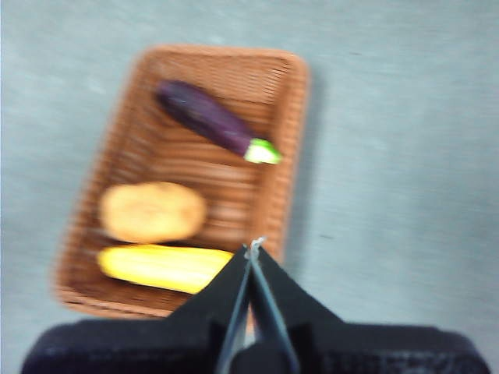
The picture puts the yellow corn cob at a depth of 12.3 inches.
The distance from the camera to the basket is 15.0 inches.
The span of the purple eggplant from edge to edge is 1.5 inches.
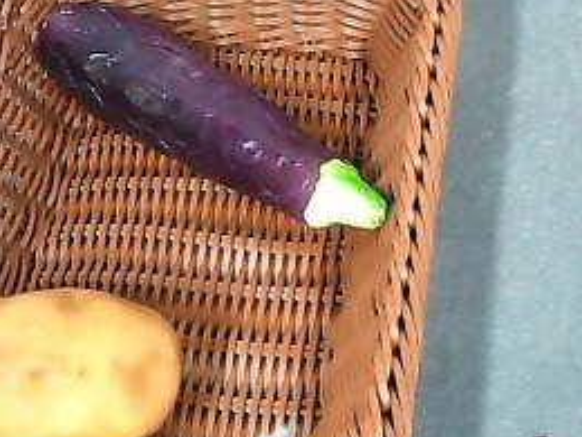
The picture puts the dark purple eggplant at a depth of 14.7 inches.
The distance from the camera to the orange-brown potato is 12.6 inches.
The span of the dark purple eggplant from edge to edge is 1.5 inches.
